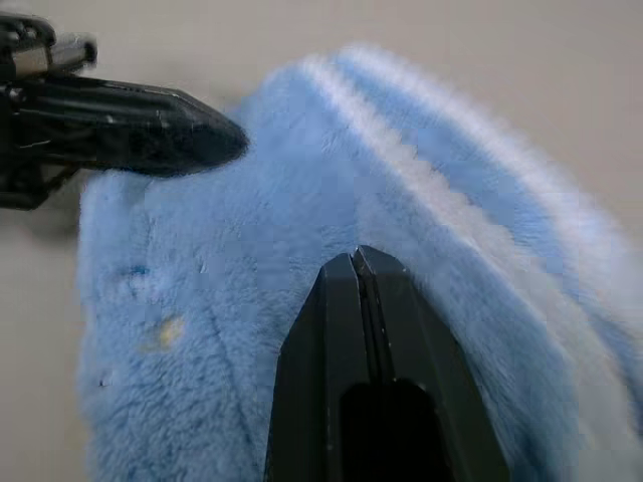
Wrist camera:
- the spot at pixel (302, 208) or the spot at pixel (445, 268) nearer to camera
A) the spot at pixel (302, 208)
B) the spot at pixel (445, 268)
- B)
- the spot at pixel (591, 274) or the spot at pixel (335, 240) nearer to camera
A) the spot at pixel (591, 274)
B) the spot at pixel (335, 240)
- A)
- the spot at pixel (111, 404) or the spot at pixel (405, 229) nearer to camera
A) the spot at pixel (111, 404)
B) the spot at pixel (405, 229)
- A)
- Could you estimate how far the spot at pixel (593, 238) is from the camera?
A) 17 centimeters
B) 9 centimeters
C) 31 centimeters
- B)
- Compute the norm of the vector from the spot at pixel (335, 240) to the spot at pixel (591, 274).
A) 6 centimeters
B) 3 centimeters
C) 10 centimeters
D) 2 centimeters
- A)
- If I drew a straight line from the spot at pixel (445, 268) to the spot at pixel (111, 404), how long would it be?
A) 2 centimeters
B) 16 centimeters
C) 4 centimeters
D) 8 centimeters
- D)
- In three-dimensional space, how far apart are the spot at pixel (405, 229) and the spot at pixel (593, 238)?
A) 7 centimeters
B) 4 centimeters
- B)
